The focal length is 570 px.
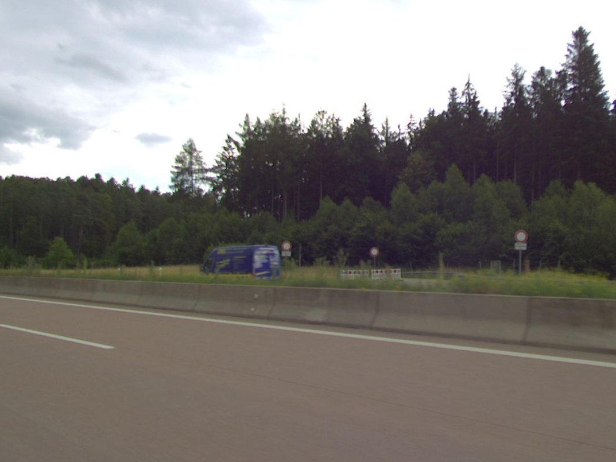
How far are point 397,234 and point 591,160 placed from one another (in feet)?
87.9

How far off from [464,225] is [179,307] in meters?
58.4

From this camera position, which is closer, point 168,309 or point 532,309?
point 532,309

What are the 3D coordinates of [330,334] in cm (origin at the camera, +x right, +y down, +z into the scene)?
(47, 203, 1148)

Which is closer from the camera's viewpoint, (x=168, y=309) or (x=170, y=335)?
(x=170, y=335)

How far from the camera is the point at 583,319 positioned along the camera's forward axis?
866 cm

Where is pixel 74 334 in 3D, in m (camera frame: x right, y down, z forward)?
(-4.82, 2.12, 12.66)

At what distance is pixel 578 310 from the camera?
8.78 meters

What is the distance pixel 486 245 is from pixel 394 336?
183 ft

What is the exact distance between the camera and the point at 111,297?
70.1 ft

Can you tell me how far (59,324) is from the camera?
49.4 feet

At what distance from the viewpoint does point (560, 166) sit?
72510mm

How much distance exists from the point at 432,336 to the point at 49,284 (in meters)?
20.1

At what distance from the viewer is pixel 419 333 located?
1092 cm

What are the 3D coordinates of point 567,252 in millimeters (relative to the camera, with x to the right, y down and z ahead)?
(25395, 2019, 53361)

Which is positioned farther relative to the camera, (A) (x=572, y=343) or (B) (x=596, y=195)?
(B) (x=596, y=195)

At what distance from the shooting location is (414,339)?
10.5 meters

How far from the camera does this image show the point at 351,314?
12.5m

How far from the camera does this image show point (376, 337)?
10883mm

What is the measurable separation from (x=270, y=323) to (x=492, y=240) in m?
53.6

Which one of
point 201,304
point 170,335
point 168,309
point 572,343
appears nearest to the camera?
point 572,343

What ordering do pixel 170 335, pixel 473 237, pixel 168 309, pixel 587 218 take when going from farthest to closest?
pixel 473 237
pixel 587 218
pixel 168 309
pixel 170 335

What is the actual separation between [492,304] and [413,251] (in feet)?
187
